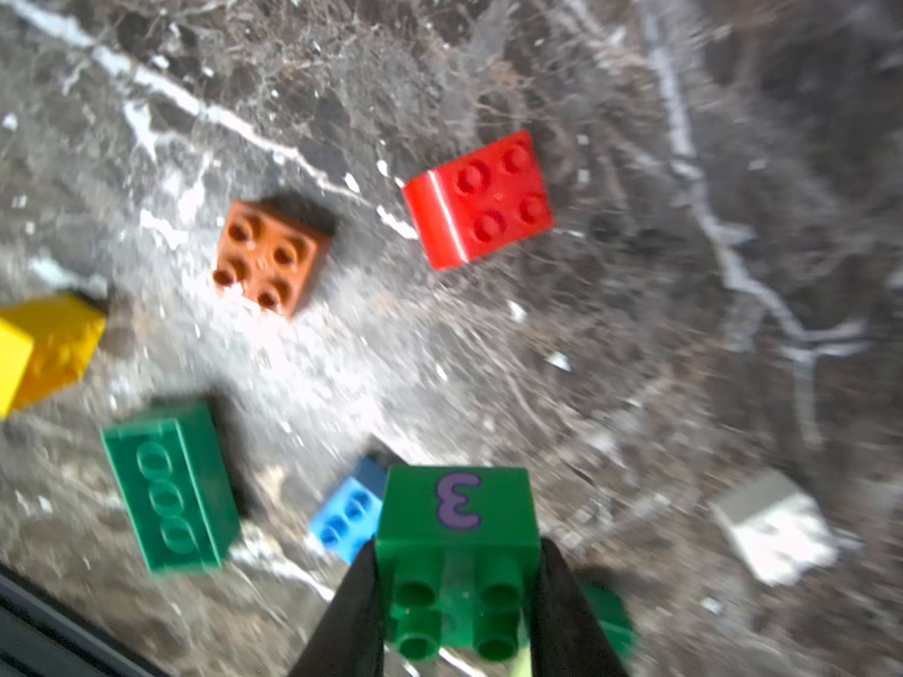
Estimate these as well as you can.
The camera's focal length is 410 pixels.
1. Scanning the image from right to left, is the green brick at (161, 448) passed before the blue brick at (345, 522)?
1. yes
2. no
2.
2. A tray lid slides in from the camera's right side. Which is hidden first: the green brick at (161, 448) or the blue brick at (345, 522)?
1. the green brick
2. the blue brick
2.
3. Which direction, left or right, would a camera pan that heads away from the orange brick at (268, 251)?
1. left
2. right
2.
